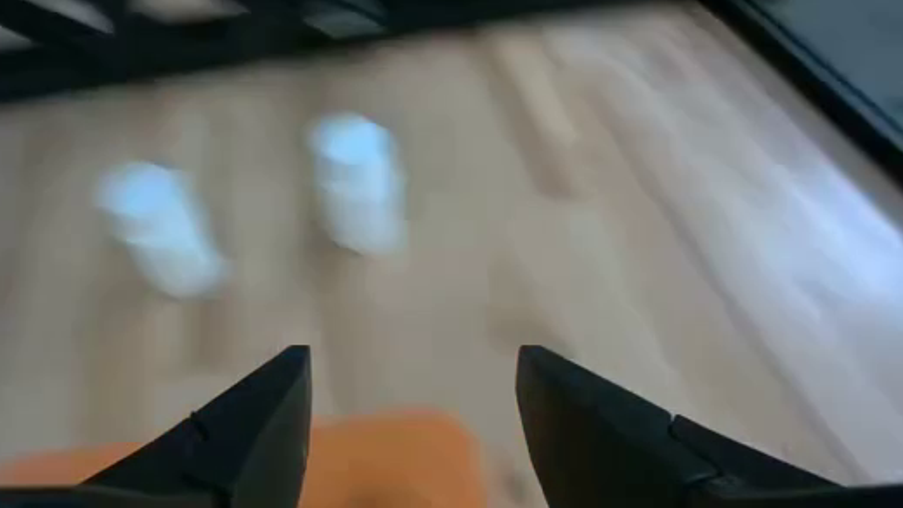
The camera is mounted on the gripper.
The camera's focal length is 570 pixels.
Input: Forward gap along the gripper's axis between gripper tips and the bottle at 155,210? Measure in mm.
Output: around 182 millimetres
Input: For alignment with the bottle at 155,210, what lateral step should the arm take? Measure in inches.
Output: 4.7 inches to the left
